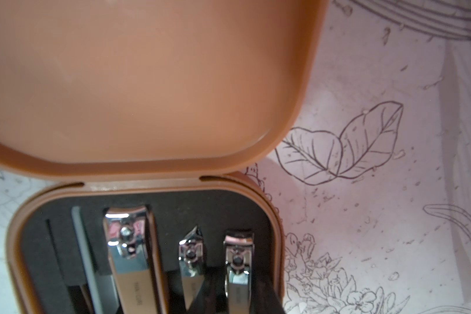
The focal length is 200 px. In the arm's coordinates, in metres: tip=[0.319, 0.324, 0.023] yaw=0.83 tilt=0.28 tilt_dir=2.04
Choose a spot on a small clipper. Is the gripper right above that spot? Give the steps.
Small clipper: at (238, 241)
Going straight down, the gripper lands at: (236, 282)
Error right in the picture ≈ 0.000 m
Error up in the picture ≈ 0.025 m
Picture right, in the arm's axes = (cos(yaw), sin(yaw)) = (cos(0.83), sin(0.83)) = (0.675, 0.738)
Picture up, in the arm's axes = (-sin(yaw), cos(yaw)) = (-0.738, 0.675)
Move = error right × picture right + error up × picture up = 0.000 × (0.675, 0.738) + 0.025 × (-0.738, 0.675) = (-0.018, 0.017) m
New position = tip + move = (0.319, 0.324) + (-0.018, 0.017) = (0.301, 0.341) m
Distance to move = √((-0.018)² + 0.017²) = 0.025 m
Lined up (within 0.02 m)? 0.025 ≥ 0.02, so no
